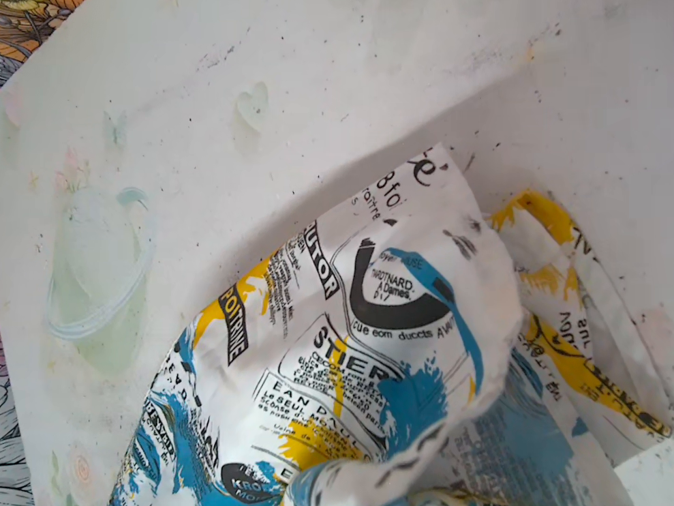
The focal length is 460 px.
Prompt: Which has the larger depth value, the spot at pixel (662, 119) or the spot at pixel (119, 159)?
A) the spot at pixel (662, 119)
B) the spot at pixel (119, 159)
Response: B

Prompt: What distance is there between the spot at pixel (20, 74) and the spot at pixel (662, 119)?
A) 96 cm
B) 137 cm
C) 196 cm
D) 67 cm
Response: D

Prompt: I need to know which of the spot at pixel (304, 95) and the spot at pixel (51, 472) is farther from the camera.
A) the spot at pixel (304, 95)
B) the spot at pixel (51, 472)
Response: B

